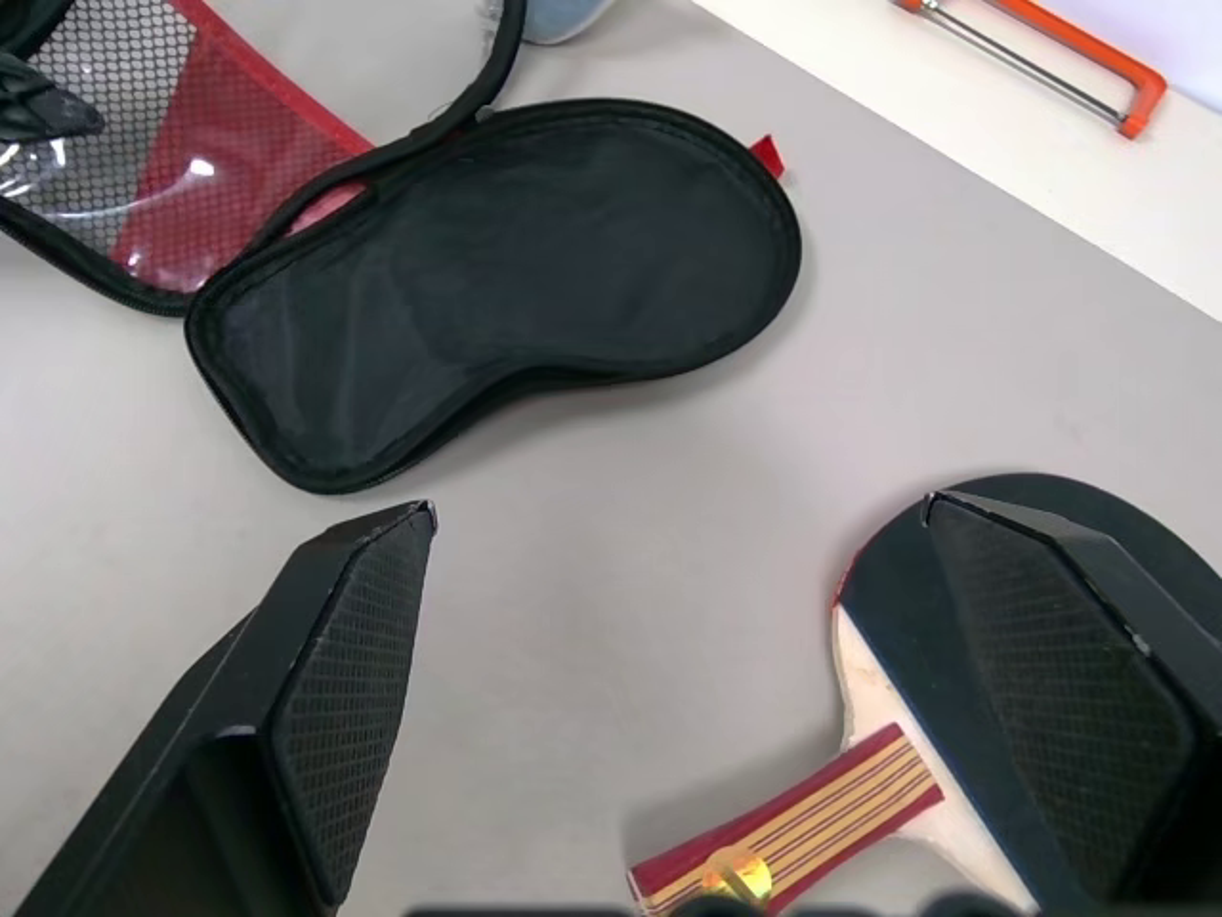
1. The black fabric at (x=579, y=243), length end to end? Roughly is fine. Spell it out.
Two hundred sixty-seven millimetres.
